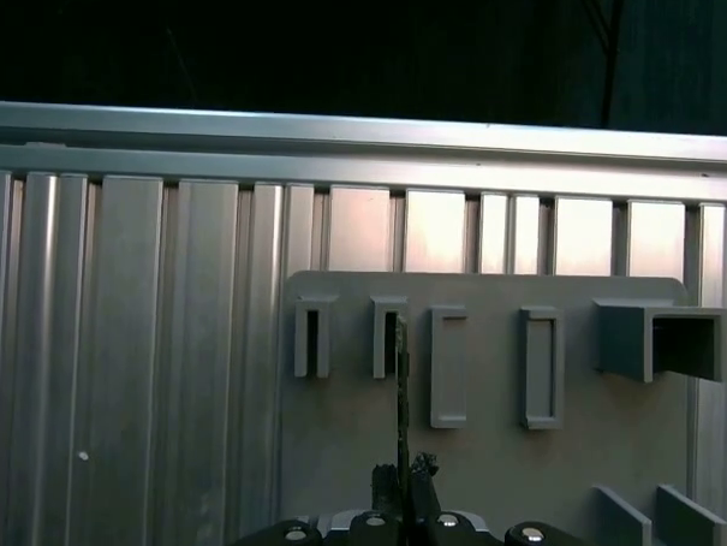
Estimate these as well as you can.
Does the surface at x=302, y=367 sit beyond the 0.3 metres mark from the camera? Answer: No.
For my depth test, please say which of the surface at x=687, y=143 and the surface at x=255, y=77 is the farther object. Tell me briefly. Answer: Probably the surface at x=255, y=77.
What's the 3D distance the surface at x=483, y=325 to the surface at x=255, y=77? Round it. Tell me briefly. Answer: Roughly 0.98 metres.
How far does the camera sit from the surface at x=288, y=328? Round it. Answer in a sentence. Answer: The surface at x=288, y=328 sits about 0.24 metres away.
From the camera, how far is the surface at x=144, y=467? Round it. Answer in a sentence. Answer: It's 0.24 metres away.
